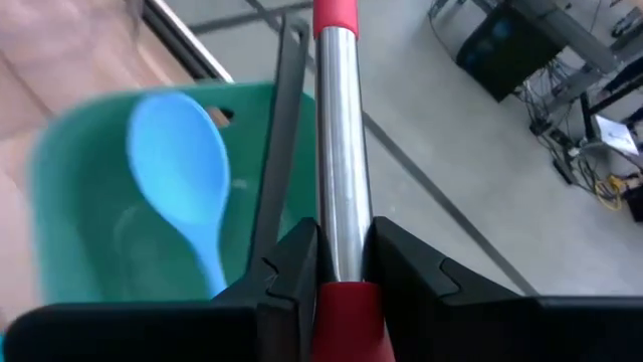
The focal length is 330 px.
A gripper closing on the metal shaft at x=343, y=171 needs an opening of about 1.5 cm.
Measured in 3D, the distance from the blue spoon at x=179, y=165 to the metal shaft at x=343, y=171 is 14.1 cm.
